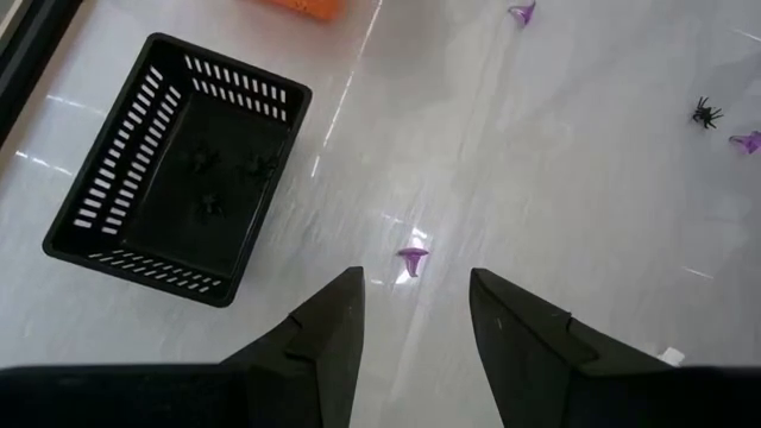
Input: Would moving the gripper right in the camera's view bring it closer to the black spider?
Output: yes
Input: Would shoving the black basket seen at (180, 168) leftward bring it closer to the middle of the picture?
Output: no
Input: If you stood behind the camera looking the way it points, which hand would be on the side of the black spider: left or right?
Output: right
